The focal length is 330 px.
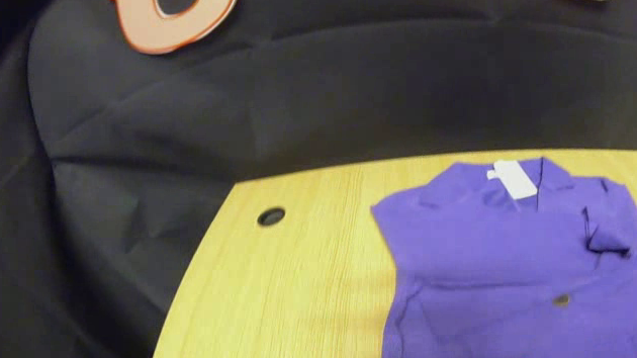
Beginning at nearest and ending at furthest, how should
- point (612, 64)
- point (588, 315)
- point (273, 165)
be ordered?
point (588, 315) < point (612, 64) < point (273, 165)

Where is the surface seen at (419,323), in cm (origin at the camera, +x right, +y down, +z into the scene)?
(11.0, 18.7, 32.3)

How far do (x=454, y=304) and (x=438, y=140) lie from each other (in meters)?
0.378

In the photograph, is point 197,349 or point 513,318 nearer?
point 513,318

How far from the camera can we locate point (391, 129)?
597mm

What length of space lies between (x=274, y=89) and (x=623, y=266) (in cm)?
63.6

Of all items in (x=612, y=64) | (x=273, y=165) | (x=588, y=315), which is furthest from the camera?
(x=273, y=165)

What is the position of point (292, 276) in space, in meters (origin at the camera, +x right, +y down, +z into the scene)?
(-0.044, 0.162, 0.468)

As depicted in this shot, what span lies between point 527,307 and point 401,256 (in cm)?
18.9

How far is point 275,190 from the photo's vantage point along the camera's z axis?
27.71 inches

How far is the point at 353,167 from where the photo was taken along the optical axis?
2.267 feet

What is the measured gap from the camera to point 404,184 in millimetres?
586

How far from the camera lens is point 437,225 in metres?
0.460

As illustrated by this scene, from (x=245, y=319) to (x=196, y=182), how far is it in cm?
41.4

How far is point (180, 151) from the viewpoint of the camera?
2.177ft

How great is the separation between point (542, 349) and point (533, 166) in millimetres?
426

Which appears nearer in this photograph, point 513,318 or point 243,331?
point 513,318

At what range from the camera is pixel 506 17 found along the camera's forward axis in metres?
0.382

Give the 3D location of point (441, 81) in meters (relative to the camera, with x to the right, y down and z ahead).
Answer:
(0.189, -0.196, 0.501)

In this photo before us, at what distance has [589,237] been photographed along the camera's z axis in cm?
33.8

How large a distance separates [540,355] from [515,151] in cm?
48.6

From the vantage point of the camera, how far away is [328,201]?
60.6cm

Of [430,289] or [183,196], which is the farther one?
[183,196]
